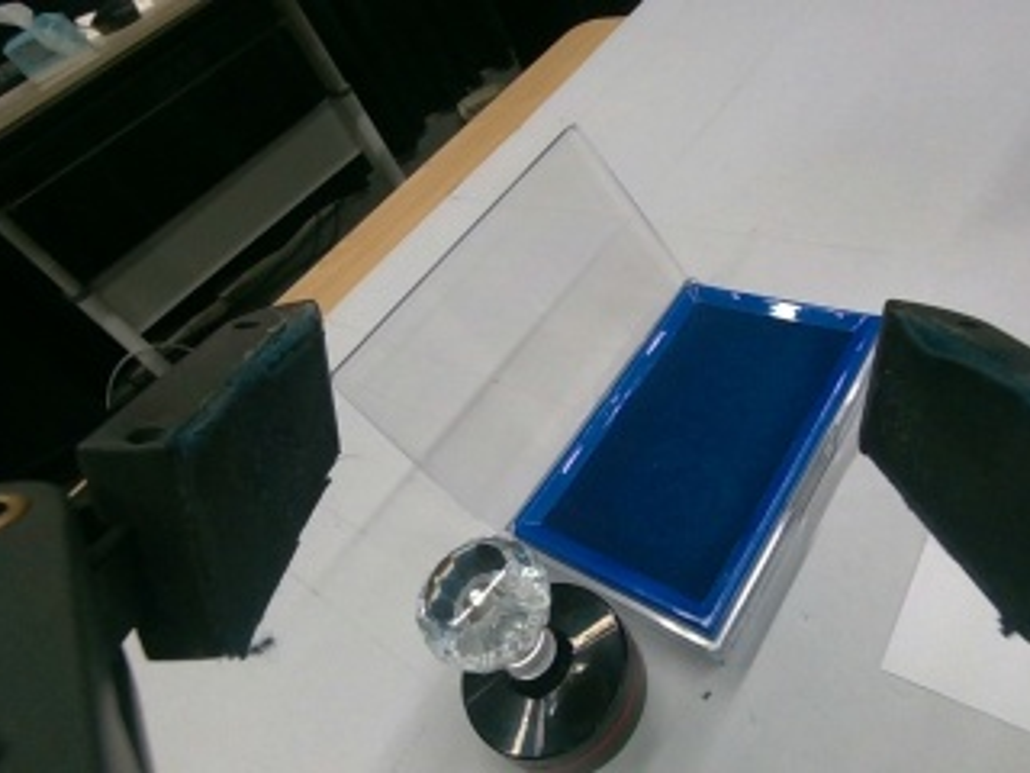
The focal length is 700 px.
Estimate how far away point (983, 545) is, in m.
0.082
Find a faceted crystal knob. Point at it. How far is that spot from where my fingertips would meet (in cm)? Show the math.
Where the fingertips would meet: pixel (594, 357), depth ≈ 10.8 cm
Faceted crystal knob: pixel (484, 594), depth ≈ 16.8 cm
Ahead = object depth - fingertip depth = 16.8 - 10.8 = 6.0 cm
Right of the fingertips ≈ -2.4 cm
Down from the fingertips ≈ 5.4 cm
Straight-line distance = √(ahead² + right² + down²) = √(6.0² + (-2.4)² + 5.4²) = 8.4 cm
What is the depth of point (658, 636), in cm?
22.1
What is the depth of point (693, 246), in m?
0.343
